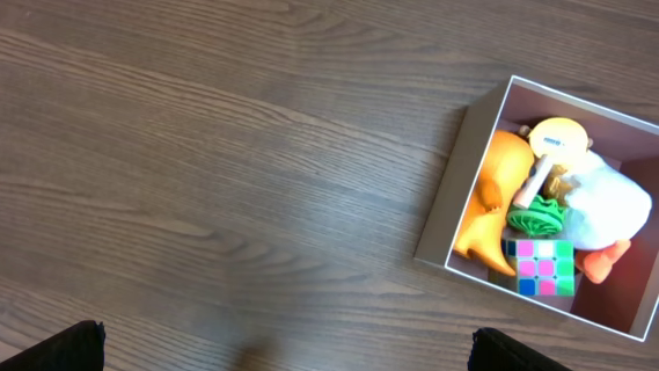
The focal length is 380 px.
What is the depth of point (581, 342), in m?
0.43
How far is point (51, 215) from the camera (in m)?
0.44
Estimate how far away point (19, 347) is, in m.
0.43
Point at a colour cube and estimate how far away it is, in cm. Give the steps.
Position in the image: (539, 257)
Endpoints: (514, 267), (574, 268)
Span in the image = sqrt((574 - 514)^2 + (268 - 267)^2) = 60 px
Real span: about 5.9 cm
Depth = focal length * real span / span in the image = 380 * 5.9 / 60 = 37.4 cm
